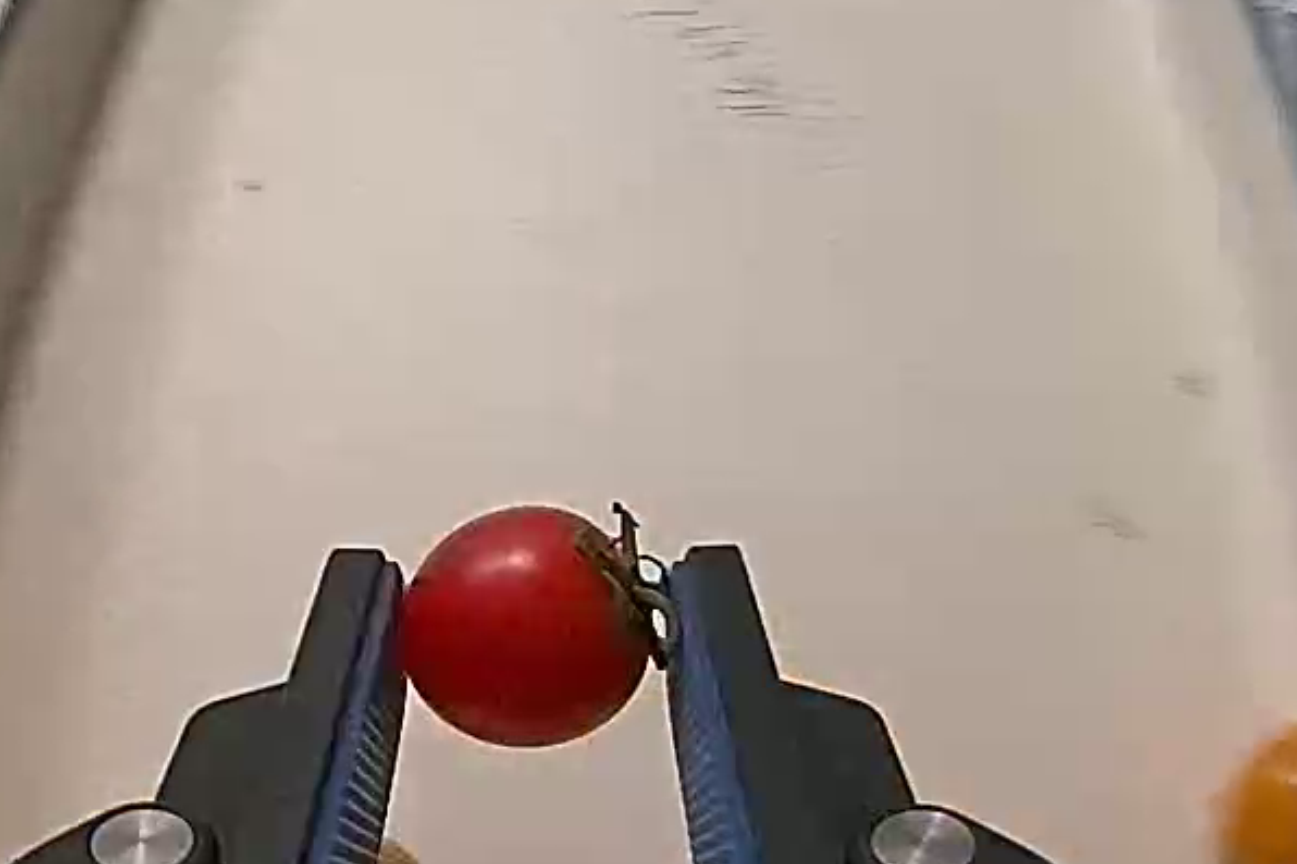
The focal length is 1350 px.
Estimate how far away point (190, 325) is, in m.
0.20
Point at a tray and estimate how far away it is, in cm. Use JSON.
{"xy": [758, 125], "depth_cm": 22.9}
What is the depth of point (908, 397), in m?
0.20
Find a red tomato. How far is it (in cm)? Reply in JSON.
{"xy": [527, 645], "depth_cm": 11.0}
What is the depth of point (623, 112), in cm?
23.1
